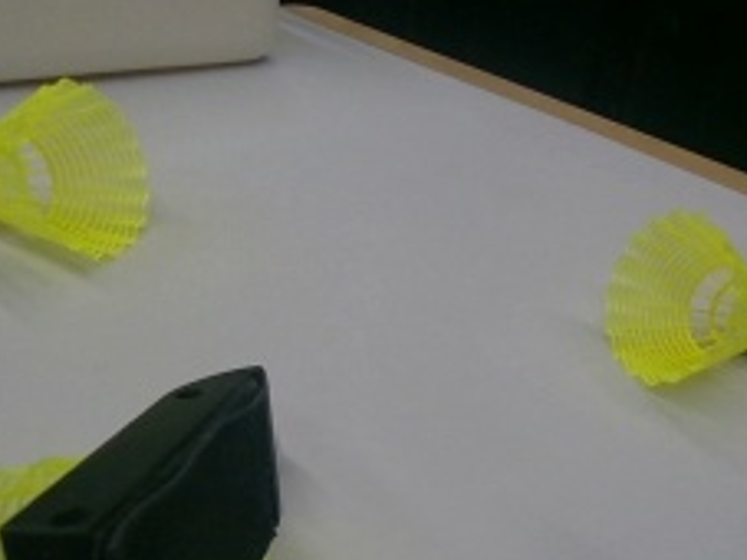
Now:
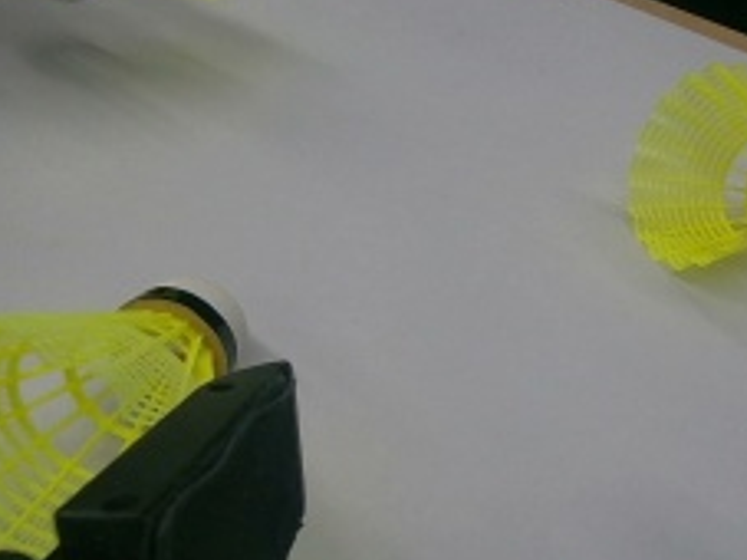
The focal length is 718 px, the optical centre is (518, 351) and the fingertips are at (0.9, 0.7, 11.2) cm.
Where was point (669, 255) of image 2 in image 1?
[643, 371]
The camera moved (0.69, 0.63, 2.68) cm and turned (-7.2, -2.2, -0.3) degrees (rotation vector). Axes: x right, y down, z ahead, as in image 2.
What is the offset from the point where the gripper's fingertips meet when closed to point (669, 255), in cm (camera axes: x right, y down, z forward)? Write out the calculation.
Match in image 1: (643, 371)
Lens distortion: small
With the camera's turn undone = (643, 371) rotated by (7.2, 2.2, 0.3) degrees = (672, 281)
Shift in y = 281 - 255 = 26 px
Pixels from centre = 281 - 351 = -70 px
Depth = (focal length × move down - pixels from centre × move ahead) / shift = (718 × 0.63 - (-70) × 2.68) / 26 = (452.34 - (-187.6)) / 26 = 639.94 / 26 = 24.6 cm
Right of the camera = (x - centre x) × depth / focal length = (669 - 518) × 24.6 / 718 = 5.2 cm
Down from the camera = (y - centre y) × depth / focal length = (255 - 351) × 24.6 / 718 = -3.3 cm
Offset = (right, down, depth) - fingertips = (5.2, -3.3, 24.6) - (0.9, 0.7, 11.2) = (4.3, -4.0, 13.4) cm
Between the fingers? no
